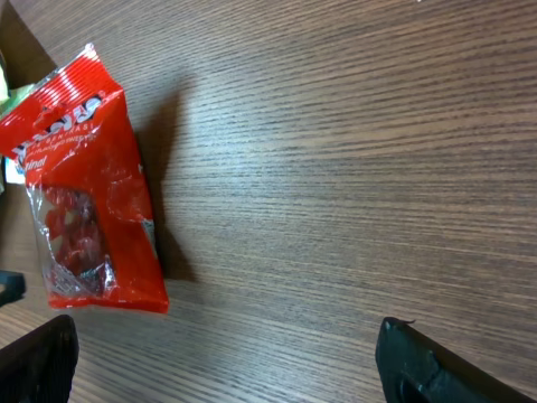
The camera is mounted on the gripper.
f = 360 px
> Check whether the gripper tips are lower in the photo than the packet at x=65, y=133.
yes
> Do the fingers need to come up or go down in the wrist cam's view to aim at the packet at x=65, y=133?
up
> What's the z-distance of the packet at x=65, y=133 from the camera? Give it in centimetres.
20.7
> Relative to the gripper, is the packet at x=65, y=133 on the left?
yes
